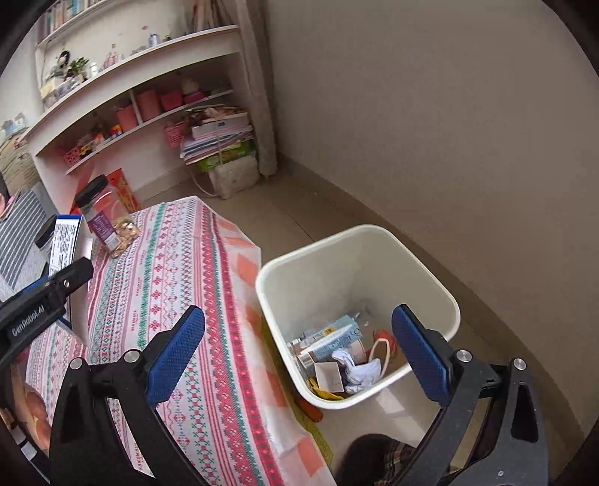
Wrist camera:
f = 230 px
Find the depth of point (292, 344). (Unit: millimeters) 421 mm.
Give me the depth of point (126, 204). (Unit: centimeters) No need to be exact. 89 cm.
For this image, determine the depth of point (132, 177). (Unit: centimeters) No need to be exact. 102 cm.
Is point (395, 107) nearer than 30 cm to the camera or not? No.
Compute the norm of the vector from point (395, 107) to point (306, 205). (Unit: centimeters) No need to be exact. 52 cm.
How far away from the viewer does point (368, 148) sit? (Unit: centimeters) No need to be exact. 58 cm.
